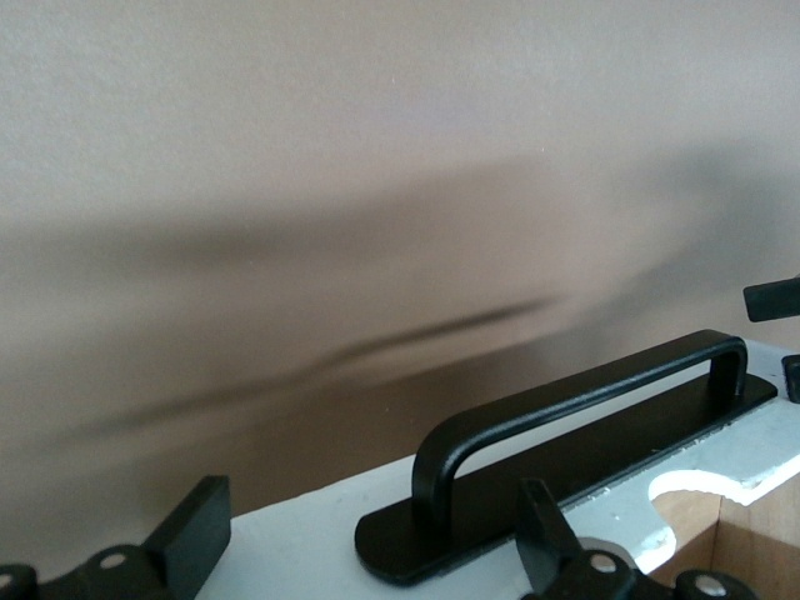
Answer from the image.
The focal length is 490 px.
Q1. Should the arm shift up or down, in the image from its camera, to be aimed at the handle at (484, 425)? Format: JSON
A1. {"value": "up"}

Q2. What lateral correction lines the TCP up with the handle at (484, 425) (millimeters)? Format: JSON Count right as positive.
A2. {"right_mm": 35}

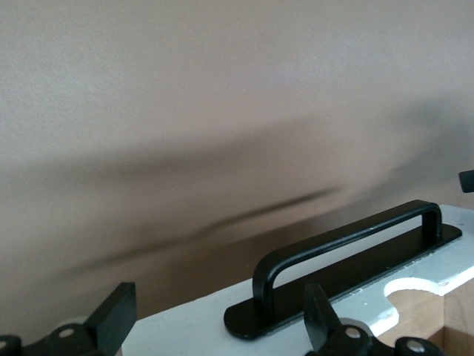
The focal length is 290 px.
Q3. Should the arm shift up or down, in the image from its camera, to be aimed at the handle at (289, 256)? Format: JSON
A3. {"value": "up"}

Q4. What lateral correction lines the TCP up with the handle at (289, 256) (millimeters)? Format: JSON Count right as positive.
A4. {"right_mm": 40}

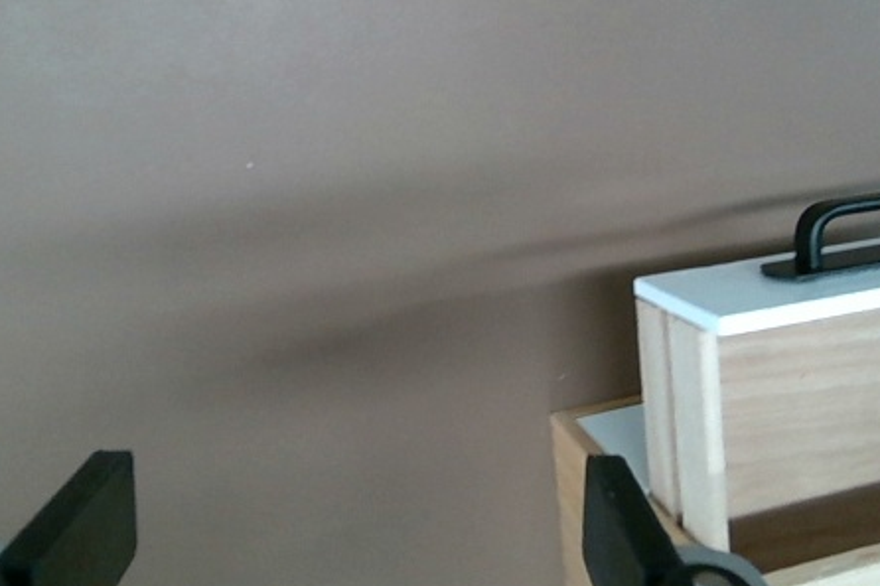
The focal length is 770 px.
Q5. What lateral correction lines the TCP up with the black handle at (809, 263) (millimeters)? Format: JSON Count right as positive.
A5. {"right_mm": 222}

